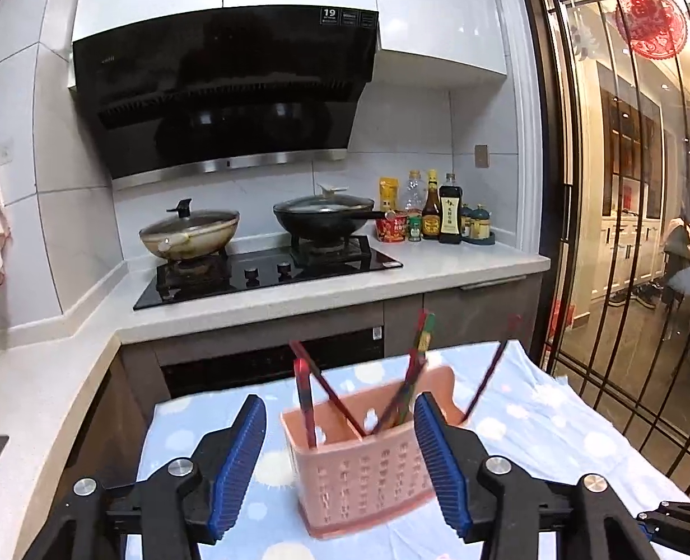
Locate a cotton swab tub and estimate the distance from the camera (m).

cotton swab tub not found

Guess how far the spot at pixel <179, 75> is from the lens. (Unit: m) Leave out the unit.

0.757

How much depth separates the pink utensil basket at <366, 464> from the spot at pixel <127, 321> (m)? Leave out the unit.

0.438

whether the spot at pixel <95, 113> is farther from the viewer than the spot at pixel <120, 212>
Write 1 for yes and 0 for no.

0

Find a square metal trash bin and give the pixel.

not in view

